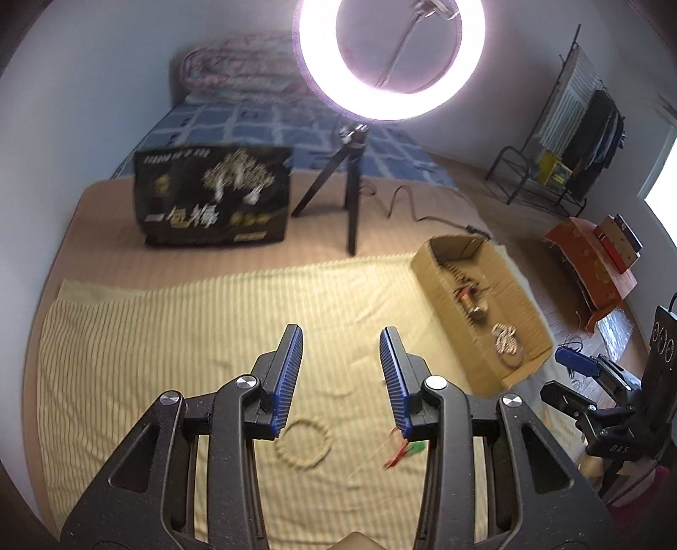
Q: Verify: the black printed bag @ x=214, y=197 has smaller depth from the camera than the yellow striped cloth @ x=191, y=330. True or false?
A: false
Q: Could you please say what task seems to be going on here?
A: Possibly sorting bracelets into a box.
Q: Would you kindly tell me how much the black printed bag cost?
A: The photo can't show its price.
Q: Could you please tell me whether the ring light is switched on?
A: Yes, it is on.
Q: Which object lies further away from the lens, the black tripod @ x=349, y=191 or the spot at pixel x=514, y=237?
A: spot at pixel x=514, y=237
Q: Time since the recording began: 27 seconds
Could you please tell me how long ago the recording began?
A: 27 seconds
